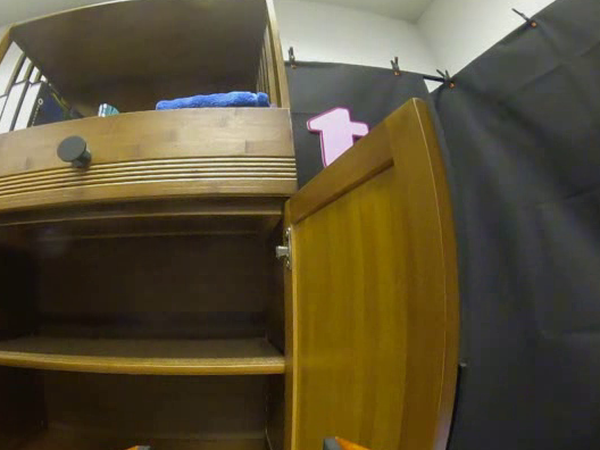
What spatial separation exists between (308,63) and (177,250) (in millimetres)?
927

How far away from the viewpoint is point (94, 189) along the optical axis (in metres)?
0.391

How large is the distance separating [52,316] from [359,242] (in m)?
0.737

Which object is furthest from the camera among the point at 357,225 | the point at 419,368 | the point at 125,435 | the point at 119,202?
the point at 125,435

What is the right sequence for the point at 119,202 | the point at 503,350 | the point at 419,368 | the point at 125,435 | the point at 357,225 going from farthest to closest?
the point at 503,350
the point at 125,435
the point at 119,202
the point at 357,225
the point at 419,368

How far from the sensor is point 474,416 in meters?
0.812

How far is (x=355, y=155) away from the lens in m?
0.253

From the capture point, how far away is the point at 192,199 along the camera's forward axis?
0.423 meters

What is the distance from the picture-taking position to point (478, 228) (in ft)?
3.298

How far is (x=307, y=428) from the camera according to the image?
0.327 m

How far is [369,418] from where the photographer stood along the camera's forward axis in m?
0.208

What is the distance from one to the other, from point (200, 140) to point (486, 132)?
95.0cm

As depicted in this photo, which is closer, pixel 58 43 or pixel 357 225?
pixel 357 225

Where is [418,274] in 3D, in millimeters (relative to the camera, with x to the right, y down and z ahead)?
(62, 26, 180)

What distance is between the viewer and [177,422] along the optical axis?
64.1 cm

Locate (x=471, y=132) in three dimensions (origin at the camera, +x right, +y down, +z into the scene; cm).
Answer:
(57.0, -36.6, 108.2)

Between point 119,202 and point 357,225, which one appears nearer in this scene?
point 357,225

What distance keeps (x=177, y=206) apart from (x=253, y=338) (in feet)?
1.121

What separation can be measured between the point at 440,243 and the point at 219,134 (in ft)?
1.163

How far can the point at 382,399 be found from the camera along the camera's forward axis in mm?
198

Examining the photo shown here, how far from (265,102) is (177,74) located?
44.7 centimetres

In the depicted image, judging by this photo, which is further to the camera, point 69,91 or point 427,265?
point 69,91

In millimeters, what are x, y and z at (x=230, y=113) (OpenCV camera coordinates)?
(-85, -172, 459)
